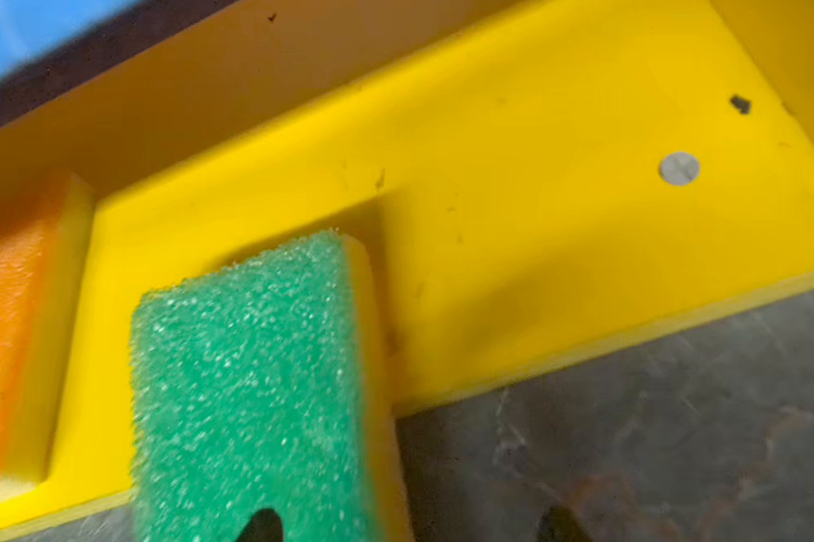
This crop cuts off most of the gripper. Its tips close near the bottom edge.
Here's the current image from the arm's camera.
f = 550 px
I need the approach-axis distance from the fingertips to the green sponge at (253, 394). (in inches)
1.9

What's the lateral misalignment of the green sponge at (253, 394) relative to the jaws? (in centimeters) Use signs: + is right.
-3.6

